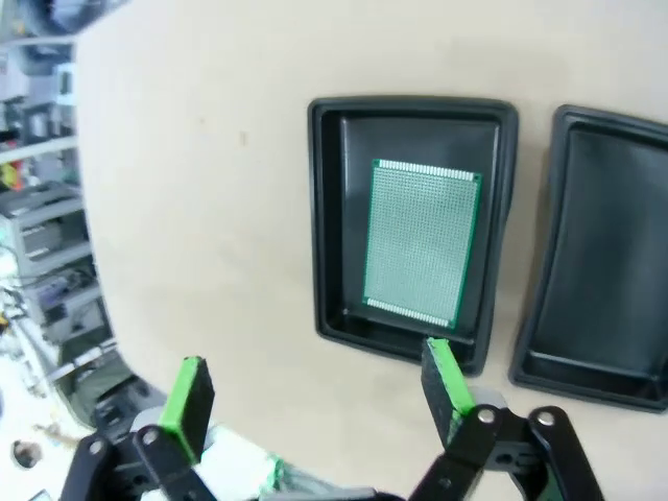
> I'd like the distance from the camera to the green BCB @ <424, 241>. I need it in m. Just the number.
0.272
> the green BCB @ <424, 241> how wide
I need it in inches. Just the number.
3.1
